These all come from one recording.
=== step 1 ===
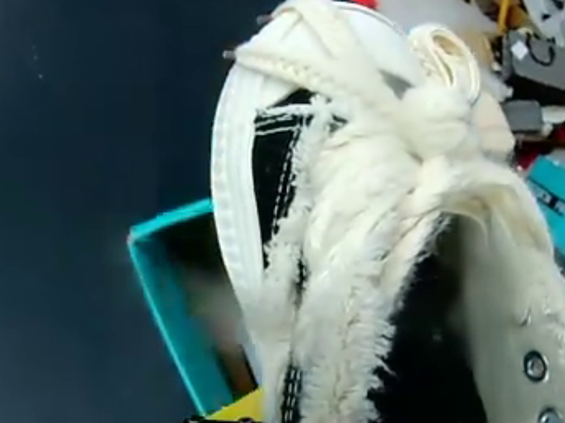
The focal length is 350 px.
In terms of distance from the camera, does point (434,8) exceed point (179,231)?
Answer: Yep
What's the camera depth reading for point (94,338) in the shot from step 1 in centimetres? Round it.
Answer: 34
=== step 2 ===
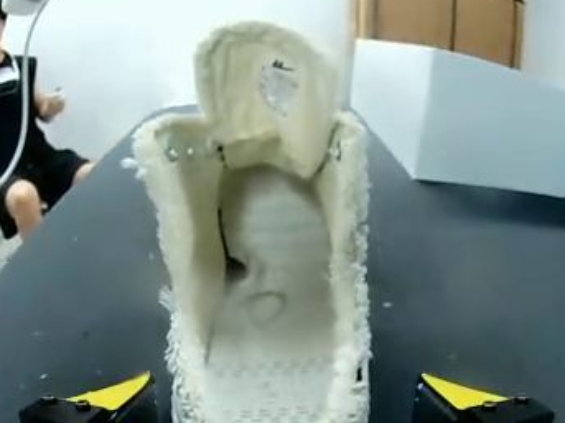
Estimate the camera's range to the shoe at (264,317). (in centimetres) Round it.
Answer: 16
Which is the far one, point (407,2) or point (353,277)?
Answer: point (407,2)
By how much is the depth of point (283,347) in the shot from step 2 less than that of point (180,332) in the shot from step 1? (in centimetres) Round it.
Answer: 12
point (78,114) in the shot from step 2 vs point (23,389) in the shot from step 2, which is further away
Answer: point (78,114) in the shot from step 2
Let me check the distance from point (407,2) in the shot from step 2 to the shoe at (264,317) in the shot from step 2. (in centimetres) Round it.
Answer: 146
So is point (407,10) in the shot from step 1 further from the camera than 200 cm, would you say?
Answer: Nope
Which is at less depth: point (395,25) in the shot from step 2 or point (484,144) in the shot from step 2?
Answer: point (484,144) in the shot from step 2
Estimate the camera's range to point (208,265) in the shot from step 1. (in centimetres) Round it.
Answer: 37
